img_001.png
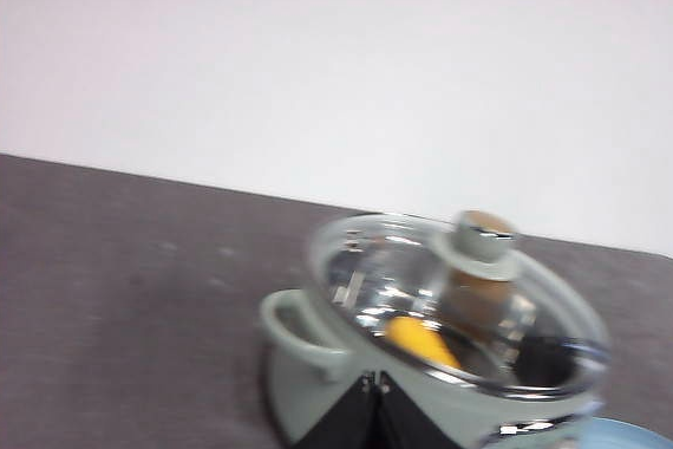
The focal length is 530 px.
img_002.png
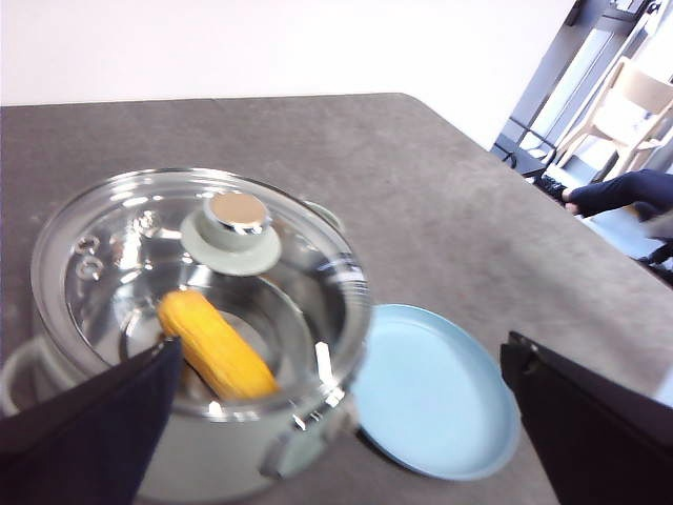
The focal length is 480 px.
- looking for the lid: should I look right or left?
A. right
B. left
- B
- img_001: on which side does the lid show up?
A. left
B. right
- B
